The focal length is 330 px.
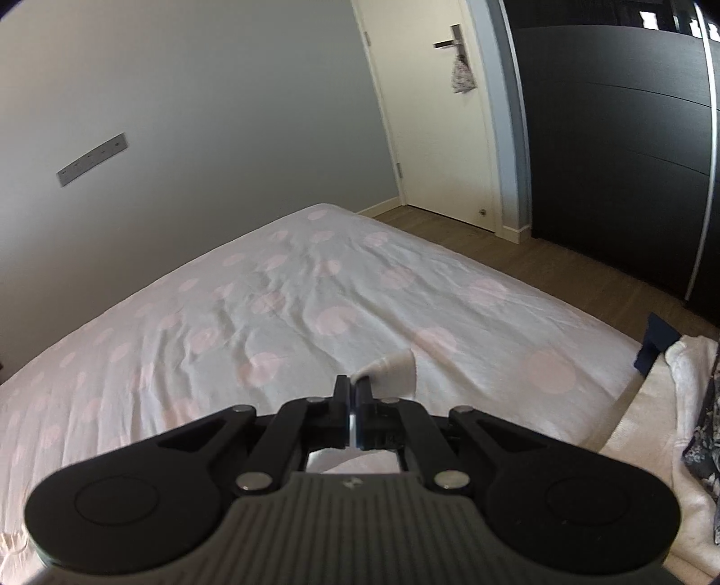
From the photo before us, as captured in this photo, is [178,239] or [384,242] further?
[178,239]

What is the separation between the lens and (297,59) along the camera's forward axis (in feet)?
4.985

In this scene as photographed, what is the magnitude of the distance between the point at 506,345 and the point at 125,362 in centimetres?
73.8

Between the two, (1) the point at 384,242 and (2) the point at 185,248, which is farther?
(2) the point at 185,248

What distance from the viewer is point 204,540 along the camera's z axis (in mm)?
39

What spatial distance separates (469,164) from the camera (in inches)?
61.34

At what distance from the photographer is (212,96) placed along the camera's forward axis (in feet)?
4.610

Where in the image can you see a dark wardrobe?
(630, 149)

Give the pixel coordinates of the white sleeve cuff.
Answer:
[396,367]

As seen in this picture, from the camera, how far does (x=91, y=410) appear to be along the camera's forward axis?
0.504m

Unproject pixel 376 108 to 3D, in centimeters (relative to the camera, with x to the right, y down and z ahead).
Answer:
(13.8, -121.8, 186.8)

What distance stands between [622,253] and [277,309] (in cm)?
136.9

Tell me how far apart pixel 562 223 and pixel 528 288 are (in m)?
1.085

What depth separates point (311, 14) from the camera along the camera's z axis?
1.414m

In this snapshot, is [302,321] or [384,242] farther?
[384,242]

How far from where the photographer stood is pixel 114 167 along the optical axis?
4.216 ft

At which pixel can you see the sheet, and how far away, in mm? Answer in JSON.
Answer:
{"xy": [269, 306], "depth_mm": 647}

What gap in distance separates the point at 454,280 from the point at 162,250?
156.7 centimetres

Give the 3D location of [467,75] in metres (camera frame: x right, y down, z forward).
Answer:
(0.508, -1.025, 1.210)

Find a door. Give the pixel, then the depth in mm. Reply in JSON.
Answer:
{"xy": [445, 112], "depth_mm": 1489}

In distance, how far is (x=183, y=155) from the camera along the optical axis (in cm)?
145.5
